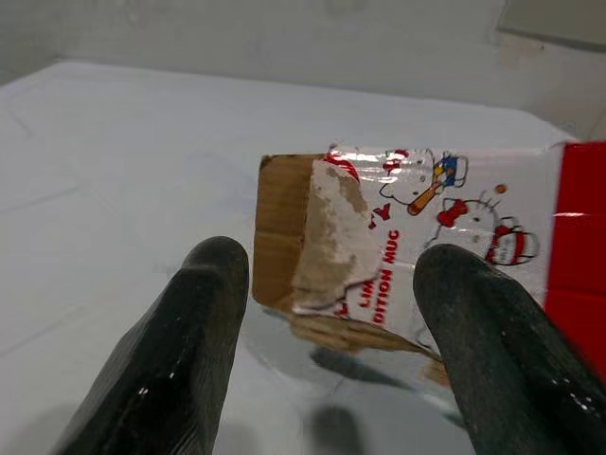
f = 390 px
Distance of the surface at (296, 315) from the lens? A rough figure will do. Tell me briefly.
Depth: 15 centimeters.
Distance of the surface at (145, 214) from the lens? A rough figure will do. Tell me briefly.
Depth: 26 centimeters.
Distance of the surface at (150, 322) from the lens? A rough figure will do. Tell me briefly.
Depth: 6 centimeters.
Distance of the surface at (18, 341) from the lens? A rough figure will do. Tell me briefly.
Depth: 16 centimeters.
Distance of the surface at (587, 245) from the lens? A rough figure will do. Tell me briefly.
Depth: 12 centimeters.
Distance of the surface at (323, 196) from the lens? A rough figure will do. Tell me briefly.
Depth: 15 centimeters.
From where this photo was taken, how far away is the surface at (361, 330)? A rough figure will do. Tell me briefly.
14 centimeters from the camera.
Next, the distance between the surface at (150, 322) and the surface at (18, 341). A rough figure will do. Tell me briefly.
Roughly 14 centimeters in a straight line.
